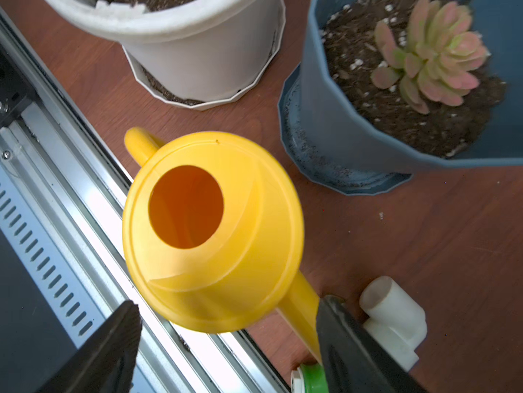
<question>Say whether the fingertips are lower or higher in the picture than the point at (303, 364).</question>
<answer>The fingertips are higher in the picture.</answer>
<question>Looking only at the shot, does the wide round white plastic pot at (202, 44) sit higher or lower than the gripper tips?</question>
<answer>The wide round white plastic pot at (202, 44) is higher in the shot.</answer>
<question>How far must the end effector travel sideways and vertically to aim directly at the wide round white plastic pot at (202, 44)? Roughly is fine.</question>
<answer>Shift it 18 mm to the left and 87 mm up.</answer>
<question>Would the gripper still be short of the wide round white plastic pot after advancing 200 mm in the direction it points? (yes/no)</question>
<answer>no</answer>
